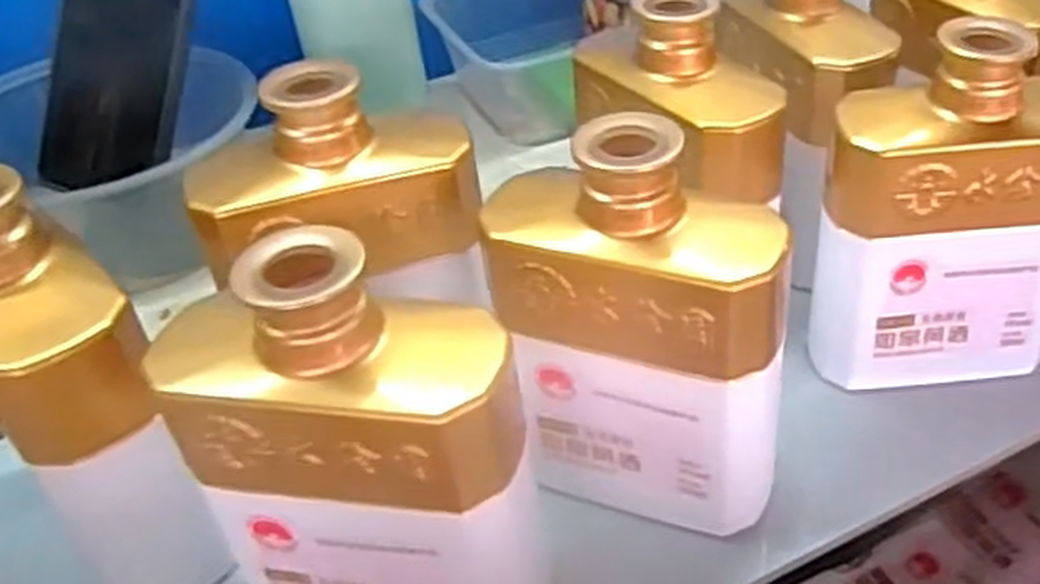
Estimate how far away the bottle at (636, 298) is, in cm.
37.1
